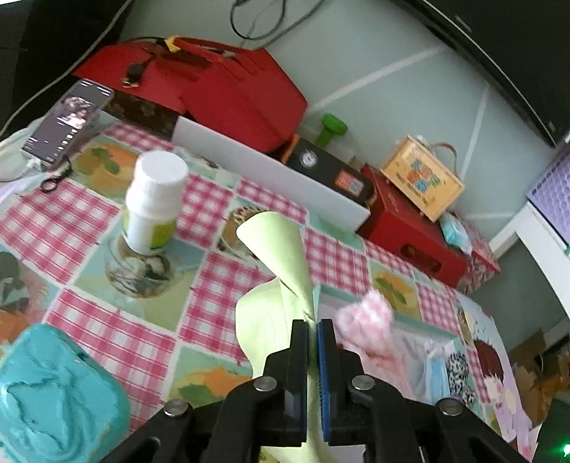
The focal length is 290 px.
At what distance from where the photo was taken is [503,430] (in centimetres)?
30.3

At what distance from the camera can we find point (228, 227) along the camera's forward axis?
1.220 feet

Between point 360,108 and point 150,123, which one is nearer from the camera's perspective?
point 150,123

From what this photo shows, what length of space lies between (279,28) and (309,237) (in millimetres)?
562

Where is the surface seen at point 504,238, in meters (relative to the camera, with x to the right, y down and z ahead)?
(0.751, 0.008, 0.769)

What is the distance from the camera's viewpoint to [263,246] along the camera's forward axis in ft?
0.447

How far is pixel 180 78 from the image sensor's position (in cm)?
48.9

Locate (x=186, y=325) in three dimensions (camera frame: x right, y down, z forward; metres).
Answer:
(-0.094, 0.087, 0.248)

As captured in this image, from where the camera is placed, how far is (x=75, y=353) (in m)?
0.114

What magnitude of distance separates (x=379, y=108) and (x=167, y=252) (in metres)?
0.664

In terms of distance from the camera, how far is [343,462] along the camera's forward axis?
7.90 inches

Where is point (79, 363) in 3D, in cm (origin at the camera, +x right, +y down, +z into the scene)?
(-11.2, 6.6, 11.1)

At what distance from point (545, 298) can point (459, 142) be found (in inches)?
43.17

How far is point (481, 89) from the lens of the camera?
0.601 metres

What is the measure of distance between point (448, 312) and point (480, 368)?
14.1cm

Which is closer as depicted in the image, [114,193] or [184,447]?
[184,447]

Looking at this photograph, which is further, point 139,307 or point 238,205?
point 238,205

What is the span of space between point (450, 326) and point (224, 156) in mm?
535

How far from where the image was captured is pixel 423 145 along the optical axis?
0.655 meters

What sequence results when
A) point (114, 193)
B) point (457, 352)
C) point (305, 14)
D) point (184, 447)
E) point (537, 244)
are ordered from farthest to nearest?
point (537, 244) > point (305, 14) > point (457, 352) > point (114, 193) > point (184, 447)

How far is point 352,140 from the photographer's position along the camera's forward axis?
30.16 inches

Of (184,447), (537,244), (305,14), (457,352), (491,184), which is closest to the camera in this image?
(184,447)

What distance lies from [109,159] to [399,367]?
0.475m
